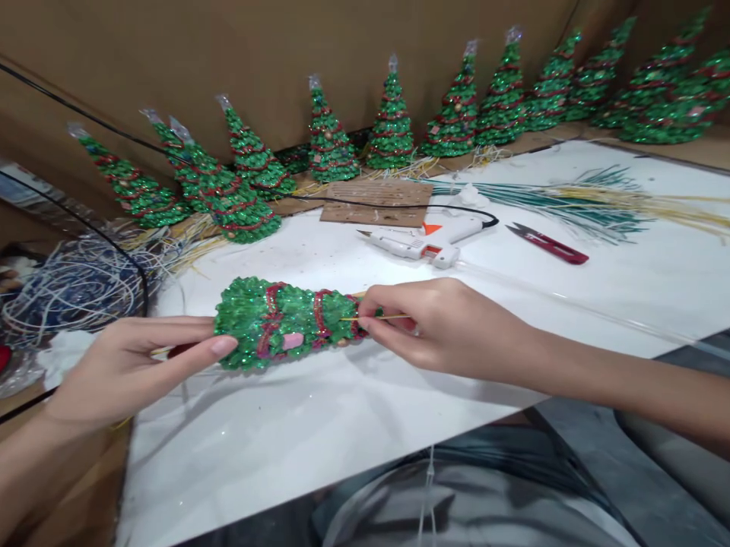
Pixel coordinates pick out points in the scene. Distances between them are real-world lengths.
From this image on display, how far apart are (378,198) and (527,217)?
0.214 meters

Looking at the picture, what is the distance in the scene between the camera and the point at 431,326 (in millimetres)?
137

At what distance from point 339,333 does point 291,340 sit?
41mm

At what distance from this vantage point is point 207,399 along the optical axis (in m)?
0.210

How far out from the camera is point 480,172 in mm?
443

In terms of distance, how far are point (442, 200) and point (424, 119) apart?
0.892 feet

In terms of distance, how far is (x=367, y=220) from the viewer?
370 millimetres

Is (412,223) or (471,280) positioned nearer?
(471,280)

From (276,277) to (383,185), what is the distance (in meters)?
0.270

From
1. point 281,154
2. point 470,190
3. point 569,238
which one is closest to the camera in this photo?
point 569,238

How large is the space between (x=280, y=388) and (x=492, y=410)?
0.571 feet

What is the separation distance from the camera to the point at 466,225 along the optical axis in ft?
1.033

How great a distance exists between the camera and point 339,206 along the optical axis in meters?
0.393

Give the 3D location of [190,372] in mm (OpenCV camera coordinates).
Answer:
(-107, 80, 139)

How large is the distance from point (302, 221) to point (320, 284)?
176 mm

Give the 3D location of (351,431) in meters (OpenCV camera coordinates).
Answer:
(-0.011, 0.163, 0.186)

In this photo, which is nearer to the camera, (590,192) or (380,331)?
(380,331)

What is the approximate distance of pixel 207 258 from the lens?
0.350 metres

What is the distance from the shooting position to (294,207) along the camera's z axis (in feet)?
1.384

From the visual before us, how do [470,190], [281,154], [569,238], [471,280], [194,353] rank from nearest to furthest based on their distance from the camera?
[194,353] → [471,280] → [569,238] → [470,190] → [281,154]

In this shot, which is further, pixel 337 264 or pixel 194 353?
pixel 337 264

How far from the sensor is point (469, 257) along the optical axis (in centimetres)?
30.3

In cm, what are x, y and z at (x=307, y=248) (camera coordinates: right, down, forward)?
(-8.5, -4.9, 34.5)
